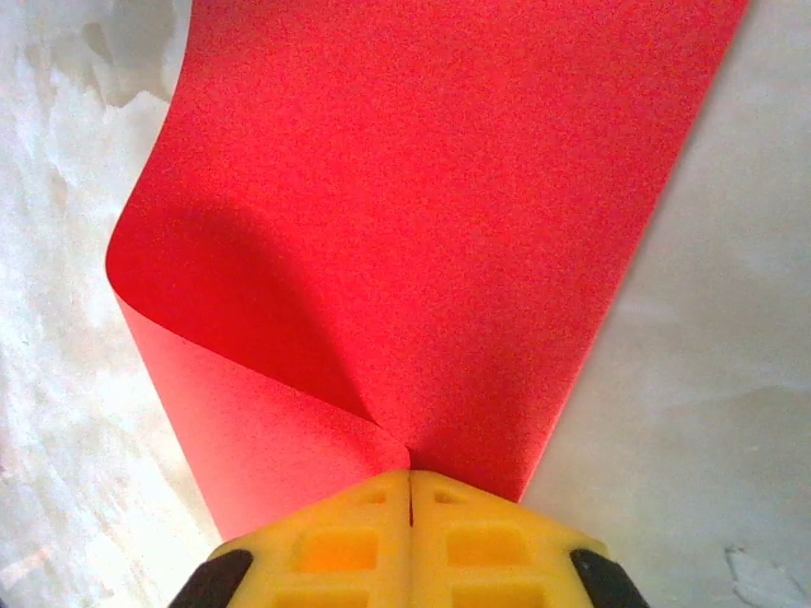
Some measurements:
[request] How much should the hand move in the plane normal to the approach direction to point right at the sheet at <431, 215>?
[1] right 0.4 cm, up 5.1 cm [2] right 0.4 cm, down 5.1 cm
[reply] 1
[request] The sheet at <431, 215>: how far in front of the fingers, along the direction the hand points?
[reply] 1.0 cm
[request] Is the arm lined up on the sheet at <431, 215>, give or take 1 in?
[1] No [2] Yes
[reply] 1
